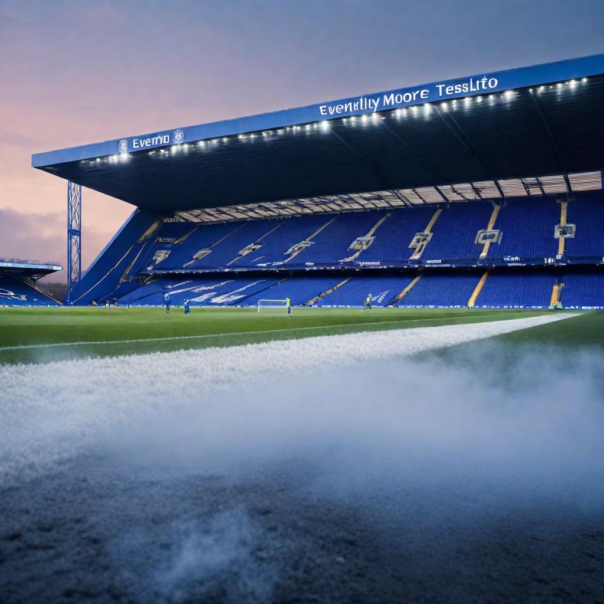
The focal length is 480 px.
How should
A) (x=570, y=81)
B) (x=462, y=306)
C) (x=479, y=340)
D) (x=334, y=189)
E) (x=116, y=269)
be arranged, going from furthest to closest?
1. (x=116, y=269)
2. (x=334, y=189)
3. (x=462, y=306)
4. (x=570, y=81)
5. (x=479, y=340)

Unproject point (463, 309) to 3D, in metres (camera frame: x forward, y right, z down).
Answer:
(28.12, 9.42, 0.47)

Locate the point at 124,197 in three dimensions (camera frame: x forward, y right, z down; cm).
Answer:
(4431, -1636, -963)

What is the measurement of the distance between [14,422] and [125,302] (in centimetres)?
4312

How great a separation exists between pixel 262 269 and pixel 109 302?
14.4 m

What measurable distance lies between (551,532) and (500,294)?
33848mm

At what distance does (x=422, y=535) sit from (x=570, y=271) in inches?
1492

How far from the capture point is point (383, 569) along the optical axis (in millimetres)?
999

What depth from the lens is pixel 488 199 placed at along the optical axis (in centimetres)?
4066

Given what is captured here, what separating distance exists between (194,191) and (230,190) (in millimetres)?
3356

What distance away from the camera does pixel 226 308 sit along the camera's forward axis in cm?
3106

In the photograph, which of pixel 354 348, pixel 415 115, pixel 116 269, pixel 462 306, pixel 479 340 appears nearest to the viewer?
pixel 354 348

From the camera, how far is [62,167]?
36.2m

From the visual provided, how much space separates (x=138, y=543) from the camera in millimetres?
1073

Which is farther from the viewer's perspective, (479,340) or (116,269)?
(116,269)

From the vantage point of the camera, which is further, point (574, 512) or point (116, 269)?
point (116, 269)

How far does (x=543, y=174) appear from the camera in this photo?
33.8 meters

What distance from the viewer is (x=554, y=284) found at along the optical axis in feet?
107

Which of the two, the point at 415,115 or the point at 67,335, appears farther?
the point at 415,115

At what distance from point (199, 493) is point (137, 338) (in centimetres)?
595

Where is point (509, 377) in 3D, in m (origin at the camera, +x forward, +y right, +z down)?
(3.88, 1.68, 0.61)

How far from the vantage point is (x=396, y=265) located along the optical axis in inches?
1455

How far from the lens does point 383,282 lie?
125ft
